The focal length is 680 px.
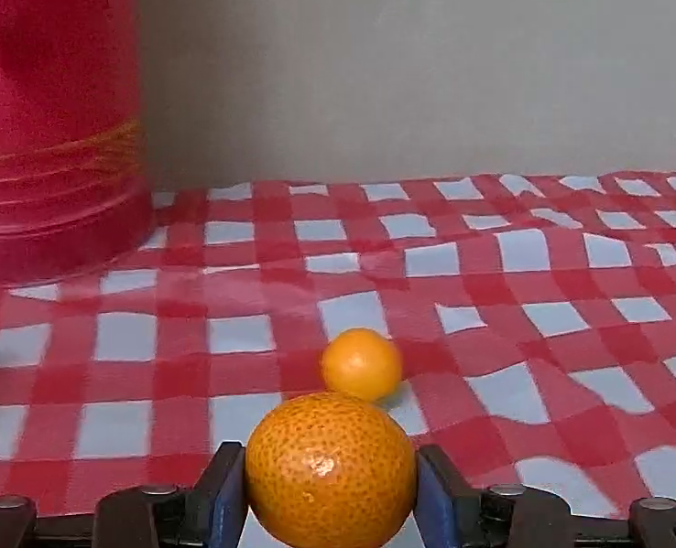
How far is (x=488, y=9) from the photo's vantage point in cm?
48.1

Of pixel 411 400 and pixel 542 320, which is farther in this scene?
pixel 542 320

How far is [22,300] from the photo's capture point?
13.25 inches

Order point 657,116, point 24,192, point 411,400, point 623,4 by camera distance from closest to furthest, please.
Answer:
point 411,400 < point 24,192 < point 623,4 < point 657,116

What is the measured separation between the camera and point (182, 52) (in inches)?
18.11

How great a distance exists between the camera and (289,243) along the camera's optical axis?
40.5 cm

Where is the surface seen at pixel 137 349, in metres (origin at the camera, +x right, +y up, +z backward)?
(-0.093, -0.035, -0.307)

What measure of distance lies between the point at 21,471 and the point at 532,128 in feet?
1.475

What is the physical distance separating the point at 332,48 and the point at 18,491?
37.0 centimetres

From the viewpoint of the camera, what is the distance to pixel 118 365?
295mm

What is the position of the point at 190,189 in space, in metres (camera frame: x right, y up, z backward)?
(-0.110, 0.063, -0.502)

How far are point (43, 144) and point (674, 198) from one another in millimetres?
457

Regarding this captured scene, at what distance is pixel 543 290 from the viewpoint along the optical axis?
0.364 meters

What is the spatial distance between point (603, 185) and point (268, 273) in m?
0.298

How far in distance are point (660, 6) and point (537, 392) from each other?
1.300 ft

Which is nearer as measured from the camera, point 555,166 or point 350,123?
point 350,123

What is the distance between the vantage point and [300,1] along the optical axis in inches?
18.05

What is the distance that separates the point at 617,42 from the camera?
508mm

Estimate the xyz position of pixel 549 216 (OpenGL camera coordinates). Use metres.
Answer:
(0.144, 0.040, -0.452)

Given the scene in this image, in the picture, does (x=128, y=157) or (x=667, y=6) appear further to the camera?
(x=667, y=6)

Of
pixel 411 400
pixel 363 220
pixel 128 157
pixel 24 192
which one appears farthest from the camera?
pixel 363 220

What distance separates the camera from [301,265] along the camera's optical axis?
365 millimetres

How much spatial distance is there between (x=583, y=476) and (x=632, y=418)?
0.159ft
